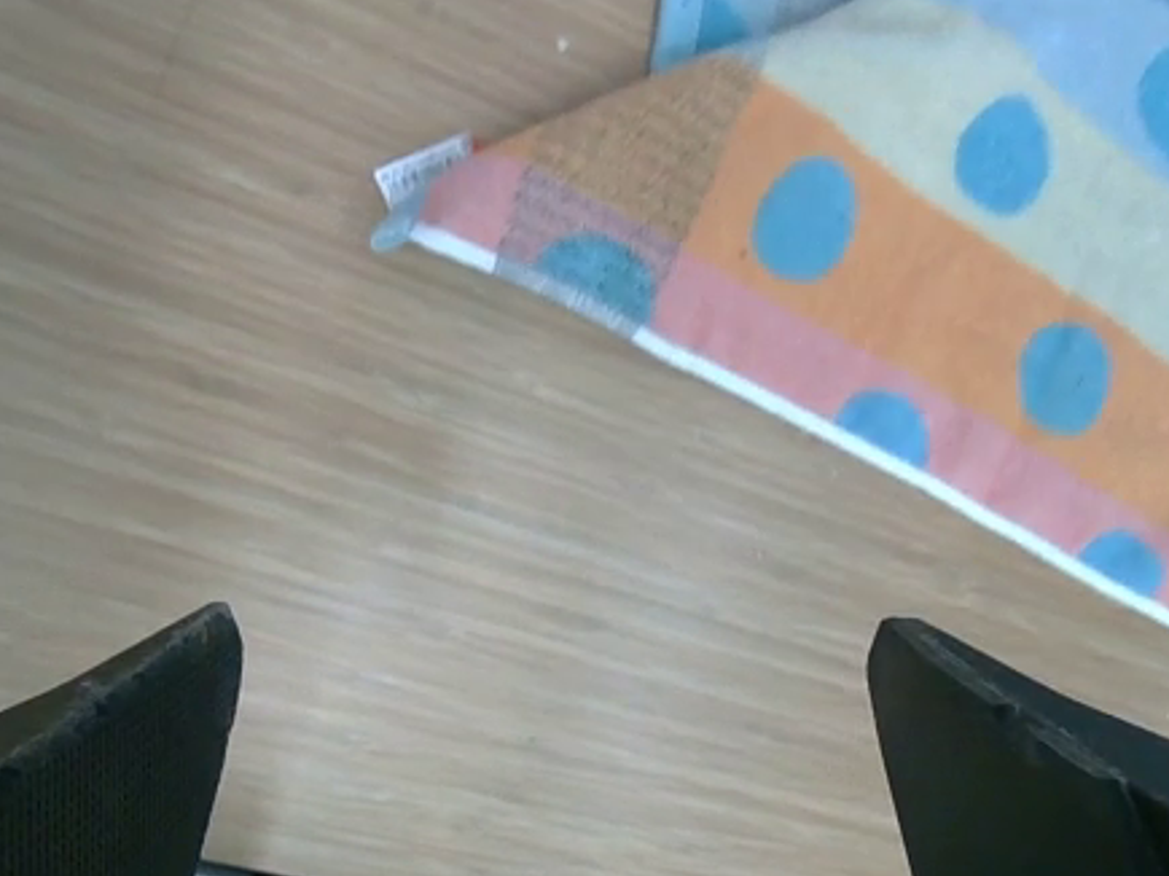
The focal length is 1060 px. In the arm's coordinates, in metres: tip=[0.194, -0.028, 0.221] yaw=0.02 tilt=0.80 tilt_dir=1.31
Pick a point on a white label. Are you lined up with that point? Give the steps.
White label: at (415, 170)
Going straight down, the gripper lands at: (392, 488)
Gap right in the picture ≈ 0.009 m
Gap up in the picture ≈ 0.103 m
Picture right, in the arm's axes = (cos(yaw), sin(yaw)) = (cos(0.02), sin(0.02)) = (1.000, 0.020)
Picture up, in the arm's axes = (-sin(yaw), cos(yaw)) = (-0.020, 1.000)
Move = gap right * picture right + gap up * picture up = 0.009 * (1.000, 0.020) + 0.103 * (-0.020, 1.000) = (0.007, 0.103) m
Target = tip + move = (0.194, -0.028) + (0.007, 0.103) = (0.201, 0.075) m
Distance to move = sqrt(0.007^2 + 0.103^2) = 0.103 m
Lined up (within 0.02 m)? 0.103 >= 0.02, so no
